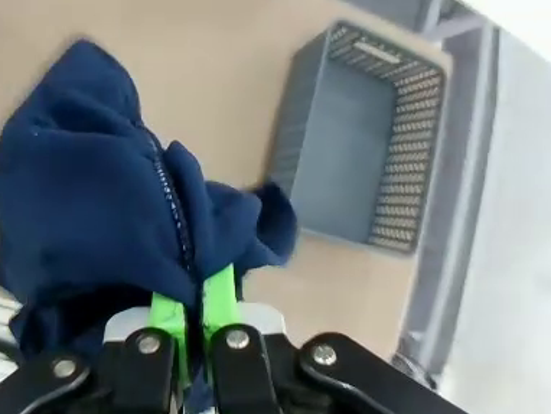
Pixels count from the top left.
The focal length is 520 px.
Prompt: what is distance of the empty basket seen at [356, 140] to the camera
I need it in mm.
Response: ~857 mm

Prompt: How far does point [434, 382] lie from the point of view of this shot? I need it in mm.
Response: ~1990 mm

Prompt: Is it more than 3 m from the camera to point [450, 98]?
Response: no

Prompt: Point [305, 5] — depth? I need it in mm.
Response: ~817 mm

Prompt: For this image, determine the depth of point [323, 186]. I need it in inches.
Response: ~32.8 in

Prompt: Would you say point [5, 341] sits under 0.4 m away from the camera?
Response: no

